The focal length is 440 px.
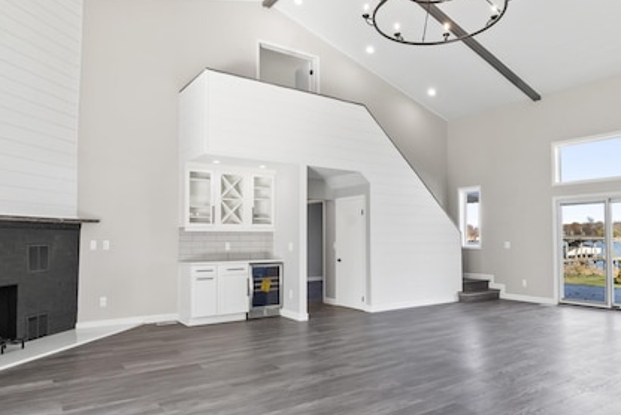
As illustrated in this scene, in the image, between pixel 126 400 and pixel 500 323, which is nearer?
pixel 126 400

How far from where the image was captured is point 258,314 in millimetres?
6656

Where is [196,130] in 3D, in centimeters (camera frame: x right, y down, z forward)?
(-157, -105, 619)

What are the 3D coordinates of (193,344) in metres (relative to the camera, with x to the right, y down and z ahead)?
(-1.36, 1.60, 5.09)

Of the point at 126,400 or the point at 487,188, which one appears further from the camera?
the point at 487,188

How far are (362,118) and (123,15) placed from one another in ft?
12.7

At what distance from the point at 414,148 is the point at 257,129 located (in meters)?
4.39

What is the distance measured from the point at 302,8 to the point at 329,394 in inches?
257

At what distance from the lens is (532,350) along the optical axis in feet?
15.2

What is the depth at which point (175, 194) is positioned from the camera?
6.61 m

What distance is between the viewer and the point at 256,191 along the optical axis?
7.14 metres

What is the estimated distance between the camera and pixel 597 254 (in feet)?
24.4

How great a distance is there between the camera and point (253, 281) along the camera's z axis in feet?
21.4

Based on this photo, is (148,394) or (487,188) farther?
(487,188)

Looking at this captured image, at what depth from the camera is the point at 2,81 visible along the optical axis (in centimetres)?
514

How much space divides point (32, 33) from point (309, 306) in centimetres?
563

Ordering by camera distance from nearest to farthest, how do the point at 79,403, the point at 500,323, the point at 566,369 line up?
the point at 79,403 → the point at 566,369 → the point at 500,323

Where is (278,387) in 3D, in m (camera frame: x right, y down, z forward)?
(-0.26, 1.48, 3.54)

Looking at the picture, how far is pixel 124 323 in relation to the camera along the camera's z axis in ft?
20.2

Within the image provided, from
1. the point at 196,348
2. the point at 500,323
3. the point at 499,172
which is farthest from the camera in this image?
the point at 499,172

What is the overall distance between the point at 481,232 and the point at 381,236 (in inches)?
118

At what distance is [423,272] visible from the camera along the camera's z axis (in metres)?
7.88

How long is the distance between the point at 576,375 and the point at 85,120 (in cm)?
647
